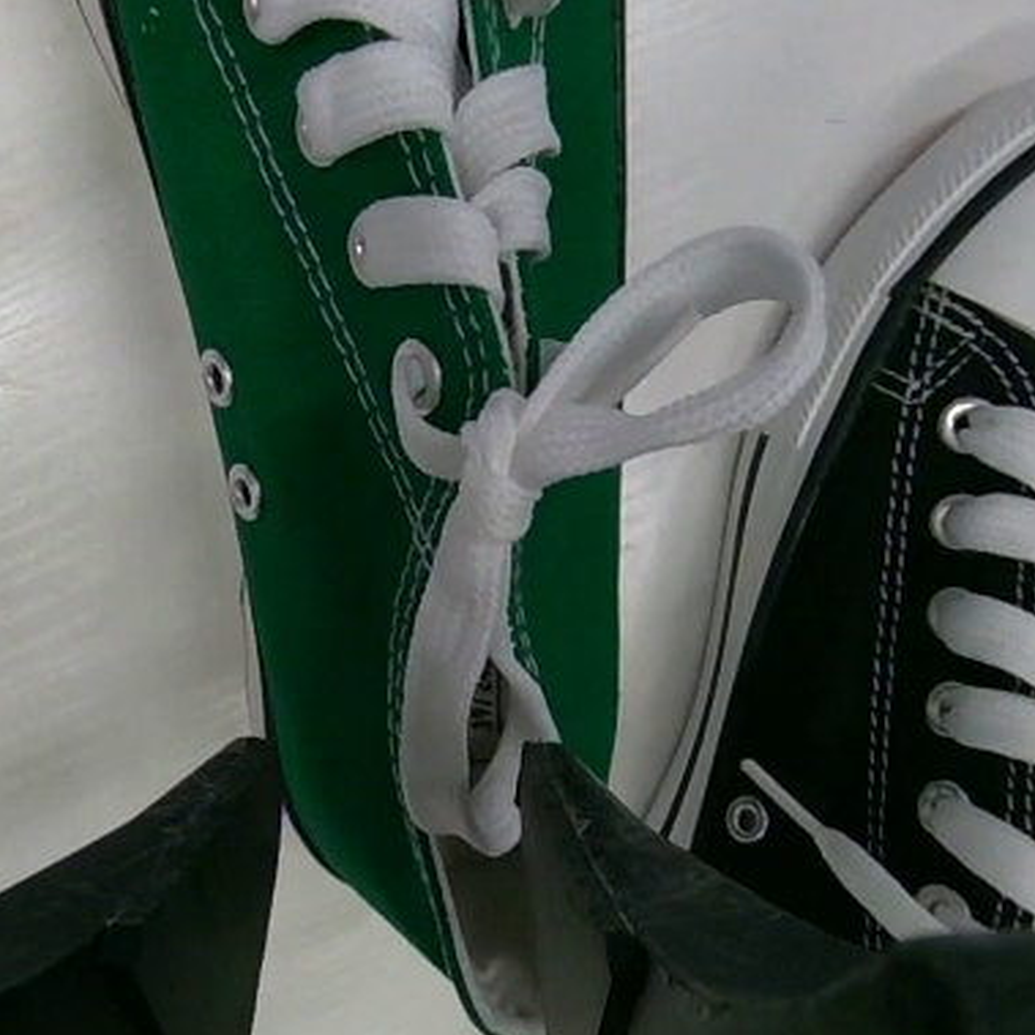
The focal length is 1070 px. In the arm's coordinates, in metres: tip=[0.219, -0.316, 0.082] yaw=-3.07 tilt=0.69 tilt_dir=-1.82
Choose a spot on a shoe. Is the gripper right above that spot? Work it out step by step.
Shoe: pixel (938, 525)
Spot straight below the gripper: (397, 759)
Error right in the picture ~ 0.102 m
Error up in the picture ~ 0.026 m
Picture right, in the arm's axes = (cos(yaw), sin(yaw)) = (cos(-3.07), sin(-3.07)) = (-0.997, -0.072)
Picture up, in the arm's axes = (-sin(yaw), cos(yaw)) = (0.072, -0.997)
Move = error right * picture right + error up * picture up = 0.102 * (-0.997, -0.072) + 0.026 * (0.072, -0.997) = (-0.100, -0.033) m
Goal = tip + move = (0.219, -0.316) + (-0.100, -0.033) = (0.119, -0.349) m
Distance to move = sqrt((-0.100)**2 + (-0.033)**2) = 0.105 m
Lined up (within 0.02 m)? 0.105 >= 0.02, so no
